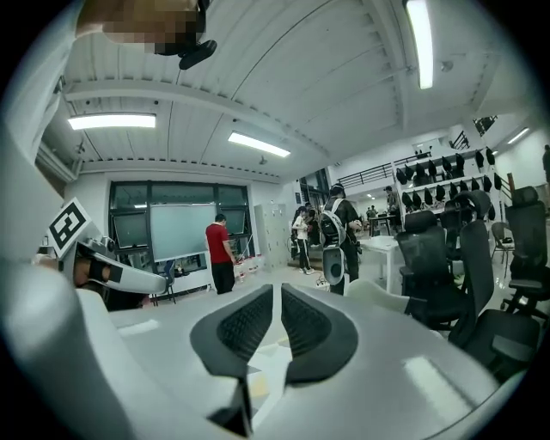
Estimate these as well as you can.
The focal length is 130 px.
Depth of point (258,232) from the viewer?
About 349.1 centimeters.
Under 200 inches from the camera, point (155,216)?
Yes.
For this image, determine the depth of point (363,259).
About 280.6 centimeters.
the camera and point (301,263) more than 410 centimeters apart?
No.
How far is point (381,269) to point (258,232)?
About 289.5 centimeters.
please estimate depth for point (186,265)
About 264.7 centimeters.
